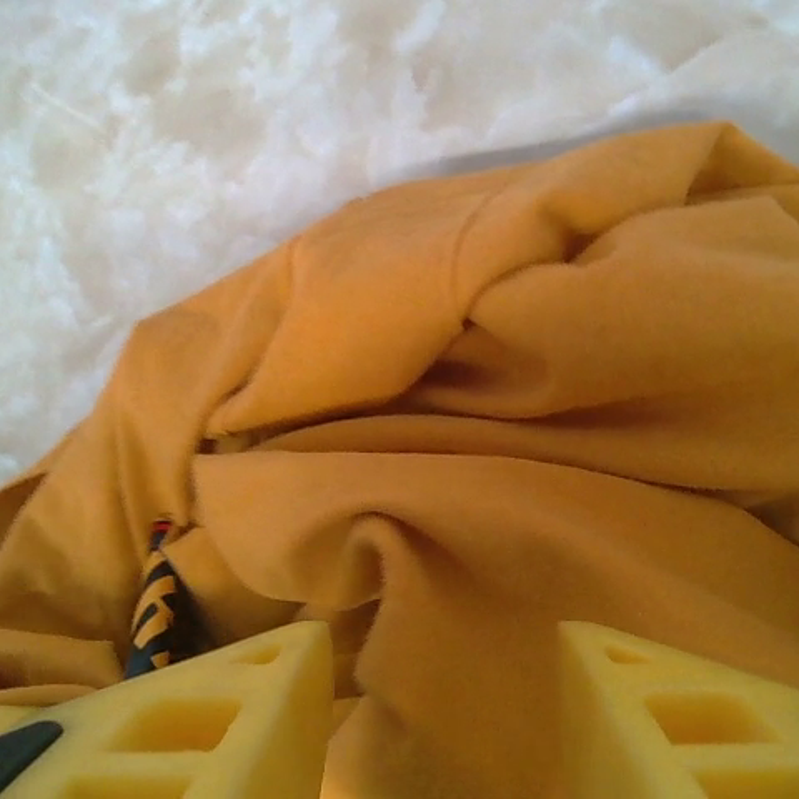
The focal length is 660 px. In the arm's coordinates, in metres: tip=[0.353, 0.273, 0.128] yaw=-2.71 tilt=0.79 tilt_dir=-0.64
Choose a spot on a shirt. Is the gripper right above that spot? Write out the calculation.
Shirt: at (655, 367)
Going straight down, the gripper lands at: (550, 619)
Gap right in the picture ≈ 0.026 m
Gap up in the picture ≈ 0.053 m
Picture right, in the arm's axes = (cos(yaw), sin(yaw)) = (cos(-2.71), sin(-2.71)) = (-0.908, -0.418)
Picture up, in the arm's axes = (-sin(yaw), cos(yaw)) = (0.418, -0.908)
Move = gap right × picture right + gap up × picture up = 0.026 × (-0.908, -0.418) + 0.053 × (0.418, -0.908) = (-0.001, -0.059) m
Target = tip + move = (0.353, 0.273) + (-0.001, -0.059) = (0.352, 0.214) m
Distance to move = √((-0.001)² + (-0.059)²) = 0.059 m
Lined up (within 0.02 m)? 0.059 ≥ 0.02, so no
